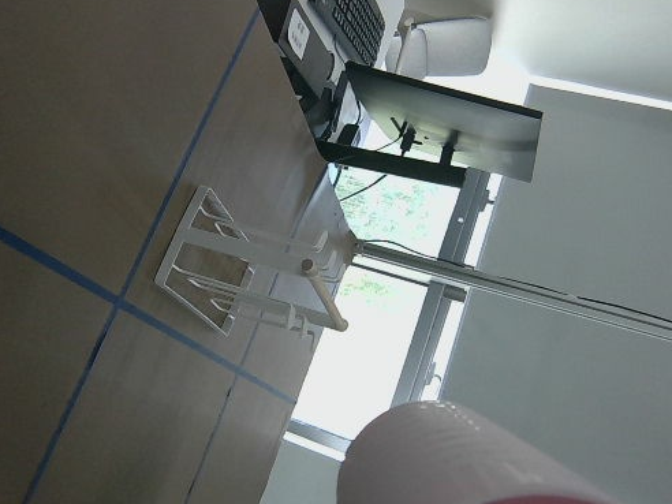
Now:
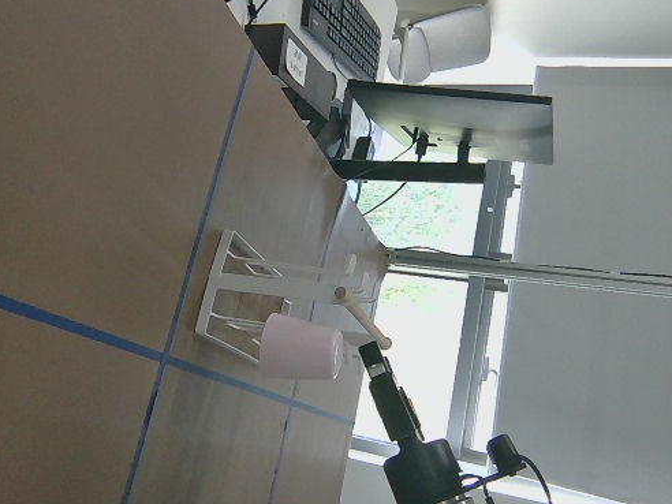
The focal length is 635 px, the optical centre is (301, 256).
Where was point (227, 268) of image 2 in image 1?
[196, 223]
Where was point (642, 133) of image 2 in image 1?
[618, 170]
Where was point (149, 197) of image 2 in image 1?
[130, 136]
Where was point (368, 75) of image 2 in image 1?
[365, 63]
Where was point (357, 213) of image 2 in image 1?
[333, 197]
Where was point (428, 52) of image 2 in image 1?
[426, 55]
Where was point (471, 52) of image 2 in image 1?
[469, 62]
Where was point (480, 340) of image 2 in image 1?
[430, 345]
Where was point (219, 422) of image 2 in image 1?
[163, 377]
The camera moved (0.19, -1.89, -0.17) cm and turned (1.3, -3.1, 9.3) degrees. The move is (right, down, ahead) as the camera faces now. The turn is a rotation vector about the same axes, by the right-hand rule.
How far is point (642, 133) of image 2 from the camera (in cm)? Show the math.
Same point in image 1: (618, 170)
Lens distortion: small
With the camera's turn undone = (618, 170) rotated by (-1.3, 3.1, -9.3) degrees = (643, 128)
Disparity in y = 128 - 133 = -5 px, too small to triangulate
Depth ~ 263.4 cm
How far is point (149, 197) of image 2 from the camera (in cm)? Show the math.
Same point in image 1: (130, 136)
Lens distortion: small
With the camera's turn undone = (130, 136) rotated by (-1.3, 3.1, -9.3) degrees = (151, 178)
Disparity in y = 178 - 197 = -19 px
Pixels from centre = 178 - 256 = -78 px
Depth = (focal length * move down - pixels from centre * move ahead) / disparity = (635 * (-1.89) - (-78) * (-0.17)) / (-19) = (-1200.15 - 13.26) / (-19) = -1213.41 / (-19) = 63.9 cm
